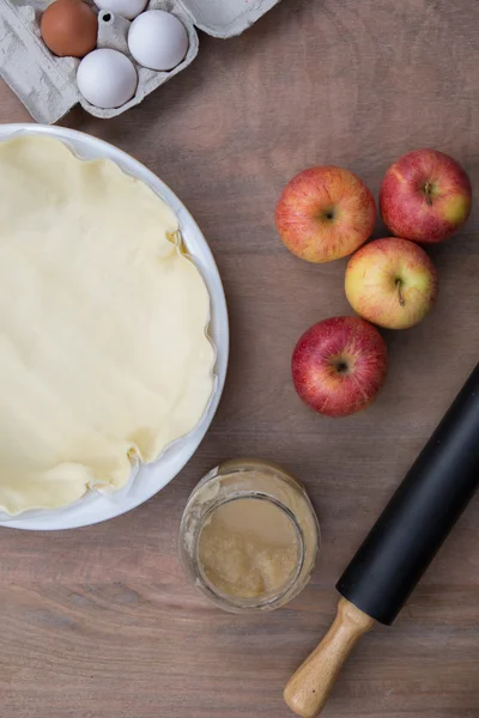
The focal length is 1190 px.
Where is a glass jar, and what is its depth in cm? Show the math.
Location: (249, 536)
Endpoints: (244, 460), (254, 610)
Span in pixels = √((254 - 244)² + (610 - 460)²) = 150 px
Real span ≈ 10.9 cm
Distance = focal length × real span / span in pixels = 1190 × 10.9 / 150 = 86.5 cm
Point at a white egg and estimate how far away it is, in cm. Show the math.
Location: (157, 40)
Endpoints: (137, 18), (179, 62)
Span in pixels = √((179 - 137)² + (62 - 18)²) = 61 px
Real span ≈ 4.4 cm
Distance = focal length × real span / span in pixels = 1190 × 4.4 / 61 = 85.8 cm
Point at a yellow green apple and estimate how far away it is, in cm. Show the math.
Location: (392, 283)
Endpoints: (351, 257), (430, 308)
Span in pixels = √((430 - 351)² + (308 - 257)²) = 94 px
Real span ≈ 6.7 cm
Distance = focal length × real span / span in pixels = 1190 × 6.7 / 94 = 84.8 cm
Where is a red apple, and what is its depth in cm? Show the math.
Location: (339, 365)
Endpoints: (315, 409), (364, 321)
Span in pixels = √((364 - 315)² + (409 - 321)²) = 101 px
Real span ≈ 7.2 cm
Distance = focal length × real span / span in pixels = 1190 × 7.2 / 101 = 84.8 cm
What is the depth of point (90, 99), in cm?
86.6
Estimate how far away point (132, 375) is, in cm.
87.1
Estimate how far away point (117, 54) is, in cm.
86.6
